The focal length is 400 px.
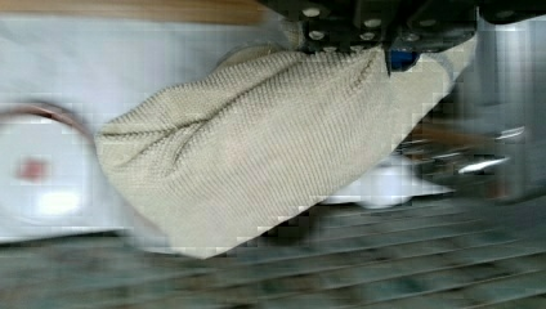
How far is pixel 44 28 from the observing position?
0.444 m

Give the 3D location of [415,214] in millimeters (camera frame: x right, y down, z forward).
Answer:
(194, 91, 568)

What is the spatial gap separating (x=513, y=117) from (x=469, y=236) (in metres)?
0.188

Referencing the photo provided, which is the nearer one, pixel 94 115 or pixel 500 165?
pixel 500 165

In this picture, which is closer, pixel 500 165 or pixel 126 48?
pixel 500 165

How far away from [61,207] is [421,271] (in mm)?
403

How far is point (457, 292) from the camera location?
39.5 cm

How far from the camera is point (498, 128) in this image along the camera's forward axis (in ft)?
1.281

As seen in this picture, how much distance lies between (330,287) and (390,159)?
144mm

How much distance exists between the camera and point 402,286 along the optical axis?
0.405 metres

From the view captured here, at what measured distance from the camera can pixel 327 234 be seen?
506mm

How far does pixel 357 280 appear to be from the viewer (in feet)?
1.361

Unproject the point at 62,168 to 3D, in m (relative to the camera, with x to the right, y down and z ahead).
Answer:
(-0.233, 0.019, 0.428)

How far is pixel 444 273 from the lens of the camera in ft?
1.404

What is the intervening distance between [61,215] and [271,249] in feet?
0.792

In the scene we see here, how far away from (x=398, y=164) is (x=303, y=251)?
16.1cm

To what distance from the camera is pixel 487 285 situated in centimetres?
40.7

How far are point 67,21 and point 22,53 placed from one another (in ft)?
0.201

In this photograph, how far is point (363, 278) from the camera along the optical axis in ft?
1.372

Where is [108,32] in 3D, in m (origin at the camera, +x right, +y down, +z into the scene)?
(-0.197, -0.136, 0.462)

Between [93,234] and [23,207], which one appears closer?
[23,207]
